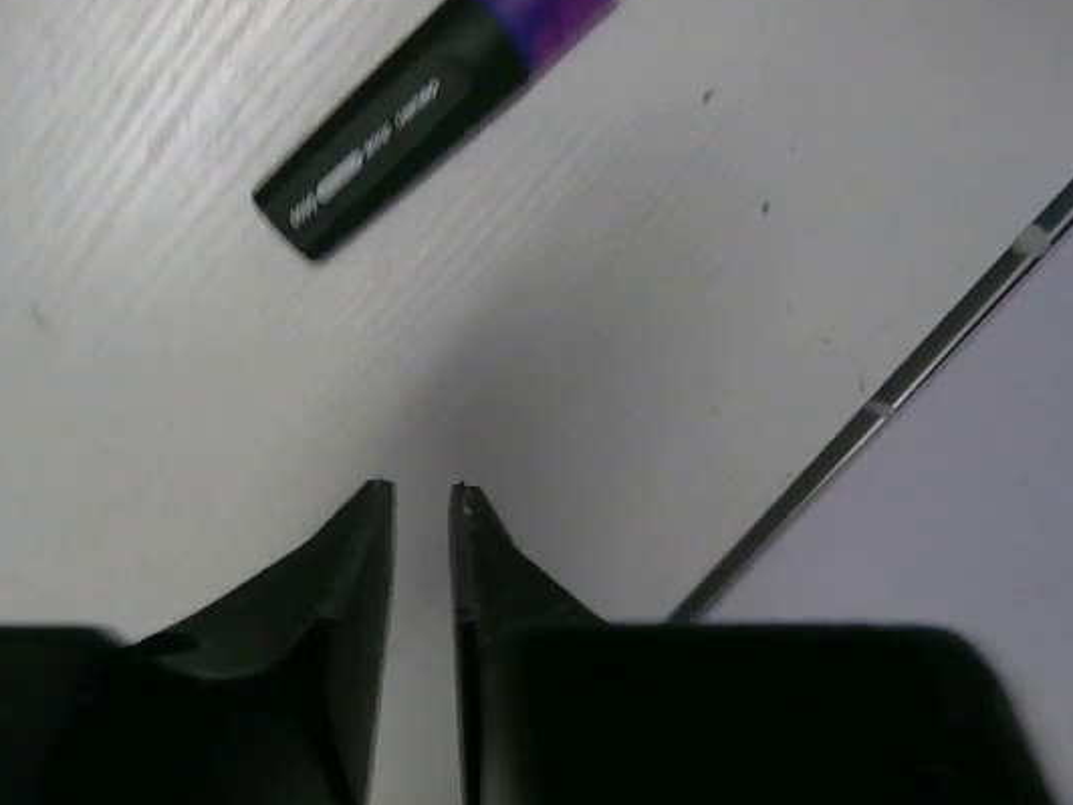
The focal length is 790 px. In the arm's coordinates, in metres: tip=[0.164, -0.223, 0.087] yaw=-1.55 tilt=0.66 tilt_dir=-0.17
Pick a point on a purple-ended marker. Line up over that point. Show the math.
Purple-ended marker: pixel (507, 27)
Spot straight below the gripper: (393, 407)
Gap right in the image ≈ 0.028 m
Gap up in the image ≈ 0.096 m
Image right, in the arm's axes = (cos(yaw), sin(yaw)) = (cos(-1.55), sin(-1.55)) = (0.021, -1.000)
Image up, in the arm's axes = (-sin(yaw), cos(yaw)) = (1.000, 0.021)
Move = gap right × image right + gap up × image up = 0.028 × (0.021, -1.000) + 0.096 × (1.000, 0.021) = (0.097, -0.026) m
Goal = tip + move = (0.164, -0.223) + (0.097, -0.026) = (0.261, -0.249) m
Distance to move = √(0.097² + (-0.026)²) = 0.100 m
Lined up to begin with (within 0.02 m)? 0.100 ≥ 0.02, so no
